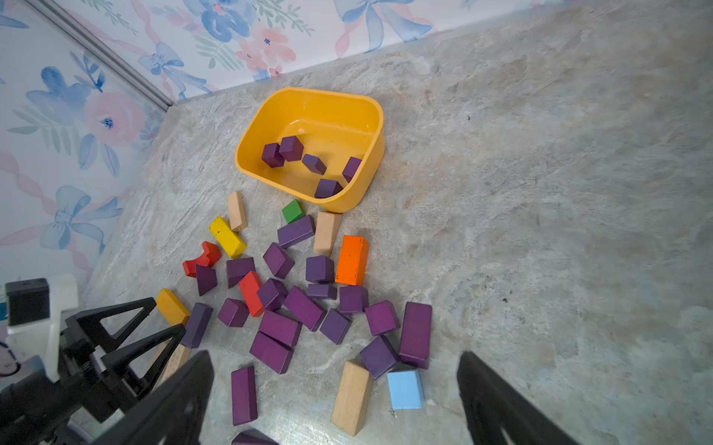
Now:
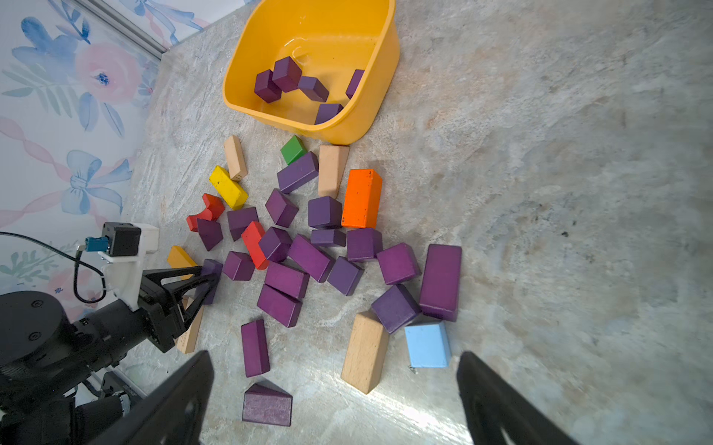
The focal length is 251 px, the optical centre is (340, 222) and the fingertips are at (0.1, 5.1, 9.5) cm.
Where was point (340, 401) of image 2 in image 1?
out of view
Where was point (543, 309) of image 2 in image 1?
[492, 359]
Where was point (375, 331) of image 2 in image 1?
[363, 377]
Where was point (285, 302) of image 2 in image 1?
[279, 349]
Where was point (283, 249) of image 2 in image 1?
[280, 299]
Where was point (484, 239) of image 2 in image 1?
[448, 300]
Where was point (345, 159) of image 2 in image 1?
[339, 224]
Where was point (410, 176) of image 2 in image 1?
[392, 244]
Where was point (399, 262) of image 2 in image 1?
[383, 316]
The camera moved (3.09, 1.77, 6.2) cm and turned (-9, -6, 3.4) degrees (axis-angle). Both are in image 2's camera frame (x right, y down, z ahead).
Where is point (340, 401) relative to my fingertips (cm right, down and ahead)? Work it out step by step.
In image 1: out of view, so can't triangulate
Estimated depth ≈ 28.2 cm
Right of the camera ≈ 0.0 cm
Down from the camera ≈ 18.8 cm
Offset = (right, down, depth) - fingertips = (0.0, 18.8, 28.2) - (0.1, 5.1, 9.5) = (-0.1, 13.7, 18.7) cm
Would the fingertips close on that exact spot? no
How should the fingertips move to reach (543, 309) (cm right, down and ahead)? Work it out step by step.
In image 1: (492, 359)
Lens distortion: small
Corrected for the turn = (492, 359) rotated by (9, 6, -3.4) degrees = (525, 309)
Disparity in x = 525 - 543 = -18 px
Pixels from centre = 525 - 340 = 185 px
Depth = (focal length · move right - pixels from centre · move ahead) / disparity = (251 · 3.09 - 185 · 6.2) / (-18) = (775.59 - 1147) / (-18) = -371.41 / (-18) = 20.6 cm
Right of the camera ≈ 16.7 cm
Down from the camera ≈ 6.7 cm
Offset = (right, down, depth) - fingertips = (16.7, 6.7, 20.6) - (0.1, 5.1, 9.5) = (16.6, 1.6, 11.1) cm
Would the fingertips close on that exact spot? no
